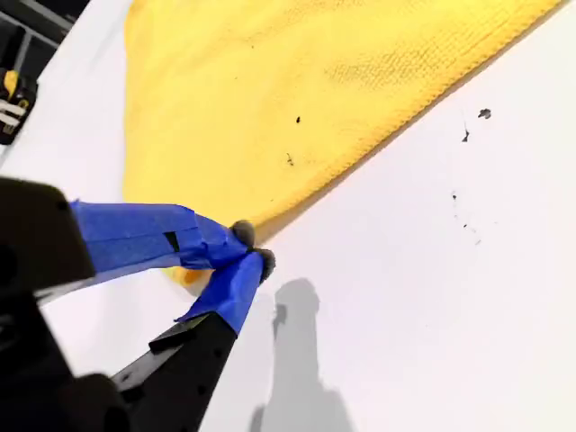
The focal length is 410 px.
What's the 3D distance the surface at (330, 247) to the surface at (430, 30)? -> 85 mm
Does the surface at (69, 114) appear closer to the camera than the surface at (429, 122) in this picture? -> no
what is distance between the surface at (413, 82) and the surface at (89, 180) -> 318 mm
